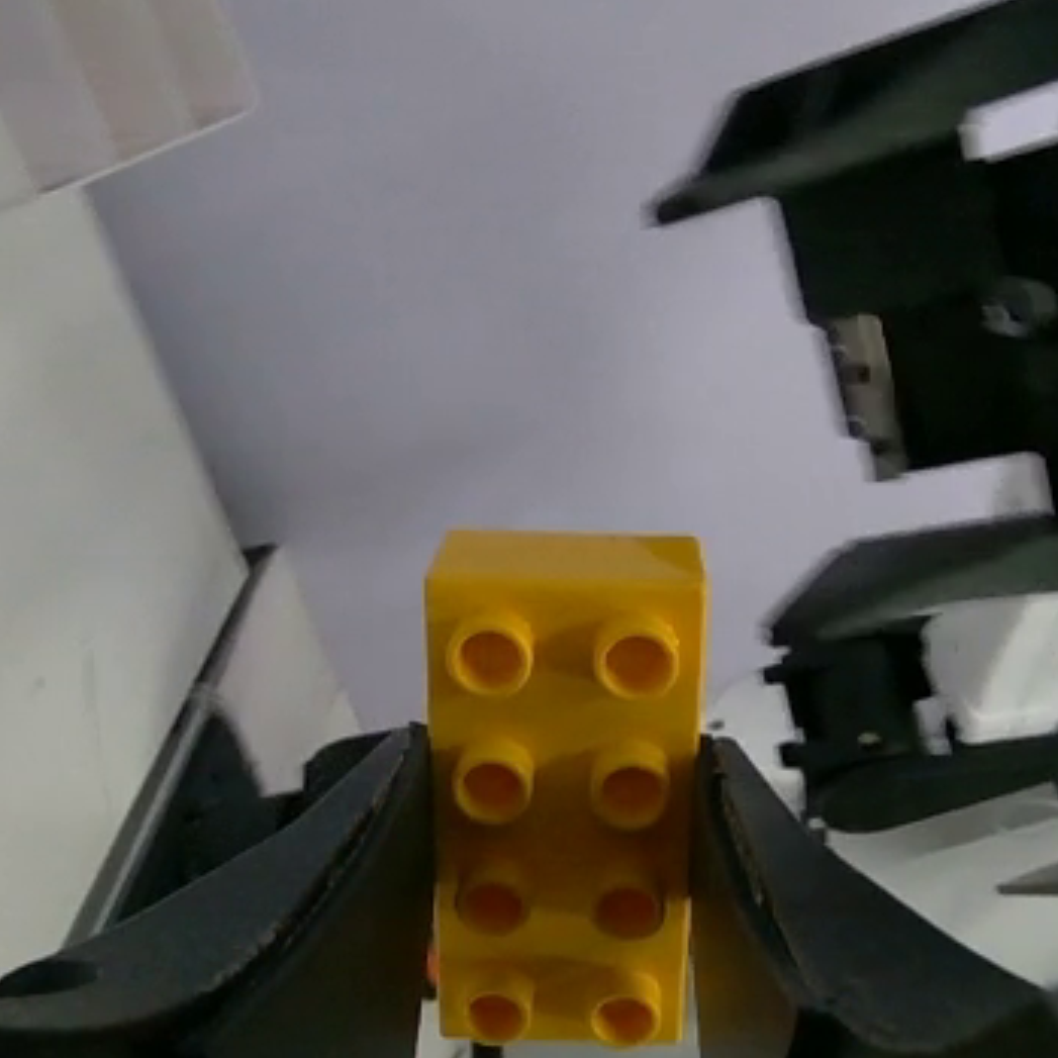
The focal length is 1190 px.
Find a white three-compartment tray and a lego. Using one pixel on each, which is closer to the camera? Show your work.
White three-compartment tray: at (13, 62), depth ≈ 51.0 cm
Lego: at (565, 635), depth ≈ 13.3 cm
Comparison: 13.3 < 51.0
Closer to the camera: lego
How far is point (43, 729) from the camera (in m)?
0.55
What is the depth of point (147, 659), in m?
0.67
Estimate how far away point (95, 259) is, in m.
0.70
